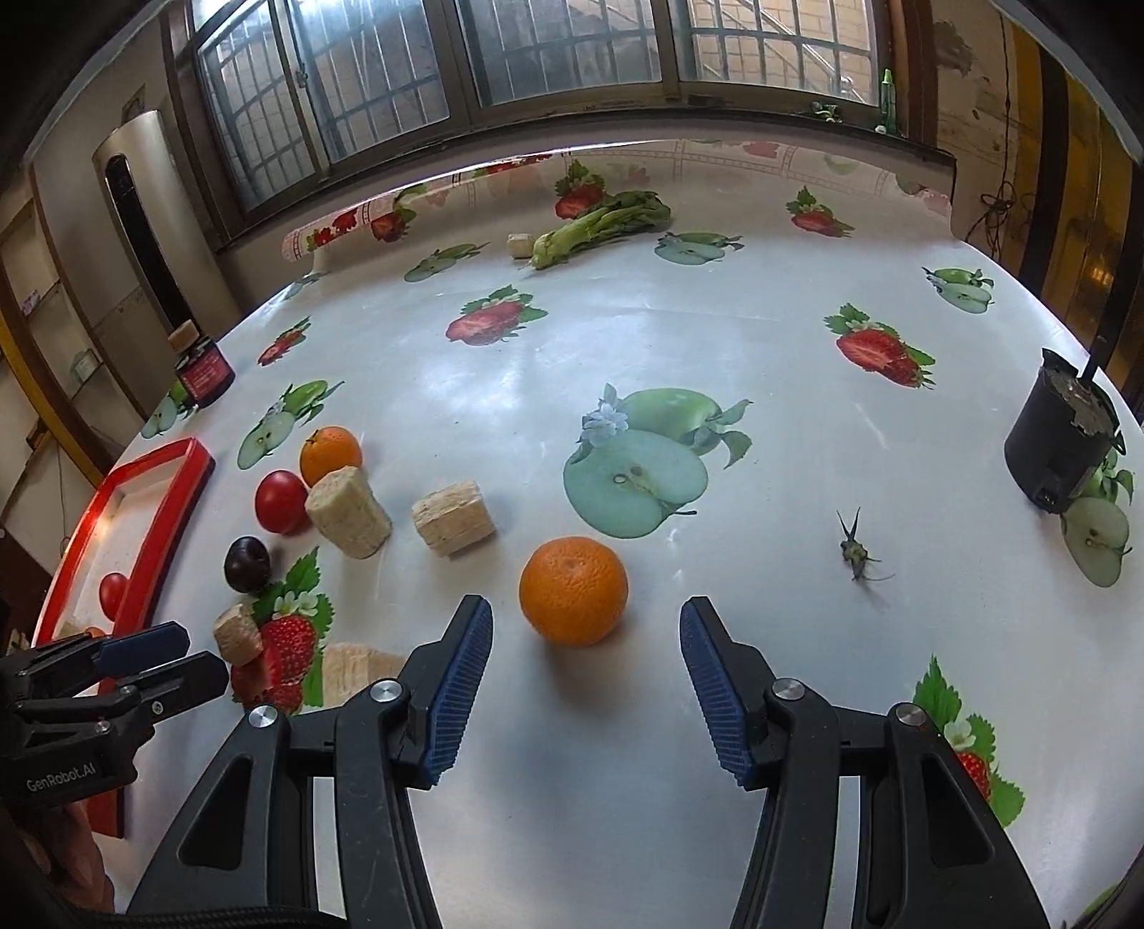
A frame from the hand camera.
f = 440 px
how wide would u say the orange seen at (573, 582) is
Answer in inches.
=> 1.3 in
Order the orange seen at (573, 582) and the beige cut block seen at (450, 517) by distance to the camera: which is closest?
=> the orange
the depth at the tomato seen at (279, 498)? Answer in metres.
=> 0.179 m
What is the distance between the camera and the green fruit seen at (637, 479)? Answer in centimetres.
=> 18.3 cm
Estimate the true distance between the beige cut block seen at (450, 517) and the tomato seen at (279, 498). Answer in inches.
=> 4.1 in
